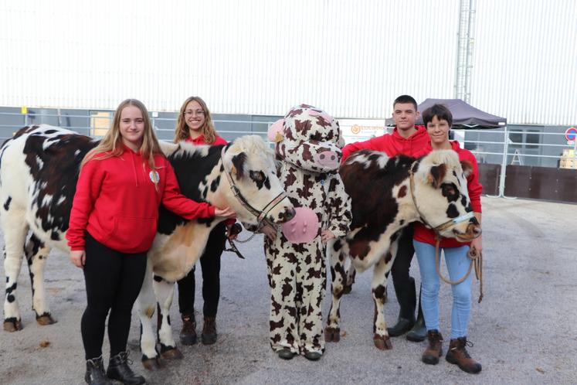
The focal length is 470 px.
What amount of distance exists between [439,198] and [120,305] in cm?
230

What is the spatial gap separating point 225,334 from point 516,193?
12295 mm

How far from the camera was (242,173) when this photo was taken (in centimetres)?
308

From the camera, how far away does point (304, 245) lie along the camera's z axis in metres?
3.45

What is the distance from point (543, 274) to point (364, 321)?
121 inches

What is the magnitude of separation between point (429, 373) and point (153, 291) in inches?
81.2

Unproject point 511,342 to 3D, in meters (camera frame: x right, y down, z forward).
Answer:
(1.88, 1.26, 3.96)

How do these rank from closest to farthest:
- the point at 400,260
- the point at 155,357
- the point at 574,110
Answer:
the point at 155,357
the point at 400,260
the point at 574,110

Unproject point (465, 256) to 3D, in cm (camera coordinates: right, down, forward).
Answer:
(130, 47, 346)

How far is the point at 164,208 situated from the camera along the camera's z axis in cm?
323

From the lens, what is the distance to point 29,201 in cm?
371

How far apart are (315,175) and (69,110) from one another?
1771 centimetres

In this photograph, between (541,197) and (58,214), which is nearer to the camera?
(58,214)

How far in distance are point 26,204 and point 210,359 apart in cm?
200

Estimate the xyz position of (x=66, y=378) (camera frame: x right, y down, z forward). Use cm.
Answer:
(-149, 124, 315)

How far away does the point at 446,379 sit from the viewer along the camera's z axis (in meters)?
3.28

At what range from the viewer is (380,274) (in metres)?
3.88

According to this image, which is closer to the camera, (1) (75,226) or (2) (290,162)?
(1) (75,226)

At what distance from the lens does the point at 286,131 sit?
343 cm

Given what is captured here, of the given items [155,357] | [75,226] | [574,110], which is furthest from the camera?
[574,110]

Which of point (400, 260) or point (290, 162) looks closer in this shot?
point (290, 162)

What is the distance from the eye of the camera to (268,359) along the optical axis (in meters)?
3.52

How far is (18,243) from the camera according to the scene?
13.3 feet
